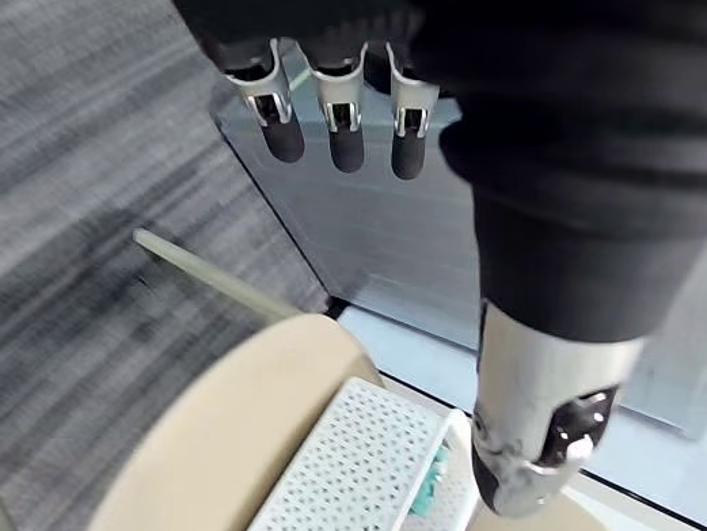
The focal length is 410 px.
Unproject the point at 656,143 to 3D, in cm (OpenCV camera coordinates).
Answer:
(4.9, -2.0, 6.3)

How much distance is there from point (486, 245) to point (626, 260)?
1.23 inches

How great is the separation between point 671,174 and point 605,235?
1.5 cm

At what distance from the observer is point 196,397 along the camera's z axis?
0.353 meters

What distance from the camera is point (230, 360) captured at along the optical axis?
37.8 centimetres

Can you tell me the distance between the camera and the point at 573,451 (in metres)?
0.131

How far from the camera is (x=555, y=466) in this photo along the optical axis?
13.7 centimetres

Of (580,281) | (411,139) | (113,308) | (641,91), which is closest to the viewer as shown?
(641,91)

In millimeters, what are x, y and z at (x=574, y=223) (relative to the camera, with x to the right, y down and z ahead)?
(43, -8, 77)

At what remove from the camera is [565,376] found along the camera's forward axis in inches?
4.27

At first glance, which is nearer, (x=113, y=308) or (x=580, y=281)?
(x=580, y=281)

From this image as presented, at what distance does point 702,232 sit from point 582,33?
0.150 feet

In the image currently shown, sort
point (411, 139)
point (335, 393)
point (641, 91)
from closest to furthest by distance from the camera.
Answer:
point (641, 91) < point (411, 139) < point (335, 393)

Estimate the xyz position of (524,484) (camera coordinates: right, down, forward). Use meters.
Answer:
(0.063, 0.080, 0.148)

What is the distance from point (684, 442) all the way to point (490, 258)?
0.710m

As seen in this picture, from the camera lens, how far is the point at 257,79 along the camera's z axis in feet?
0.419

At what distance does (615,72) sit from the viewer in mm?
57

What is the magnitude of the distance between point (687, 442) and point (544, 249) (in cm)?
71.8

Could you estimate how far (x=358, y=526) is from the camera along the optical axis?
375 mm

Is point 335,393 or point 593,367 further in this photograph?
point 335,393

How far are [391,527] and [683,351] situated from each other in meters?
0.347

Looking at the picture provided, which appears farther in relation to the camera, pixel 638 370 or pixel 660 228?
pixel 638 370

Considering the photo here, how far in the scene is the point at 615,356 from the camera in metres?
0.101
